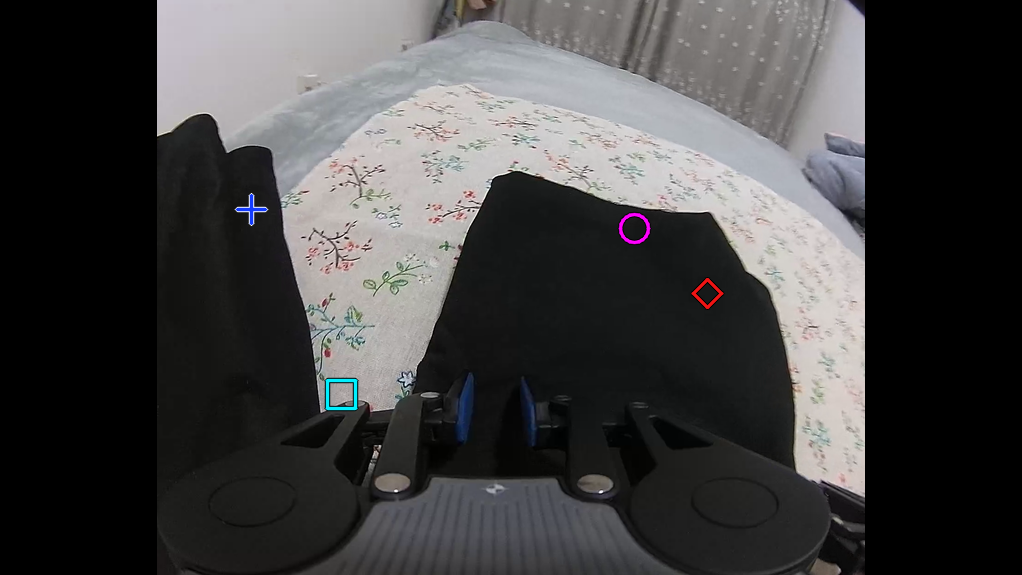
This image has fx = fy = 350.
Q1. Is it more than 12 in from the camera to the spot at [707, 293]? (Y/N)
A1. N

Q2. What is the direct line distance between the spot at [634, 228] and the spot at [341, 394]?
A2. 8.6 in

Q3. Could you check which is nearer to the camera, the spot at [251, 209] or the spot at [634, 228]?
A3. The spot at [251, 209]

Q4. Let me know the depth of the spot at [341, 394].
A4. 6.2 in

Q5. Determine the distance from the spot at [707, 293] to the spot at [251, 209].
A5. 11.6 in

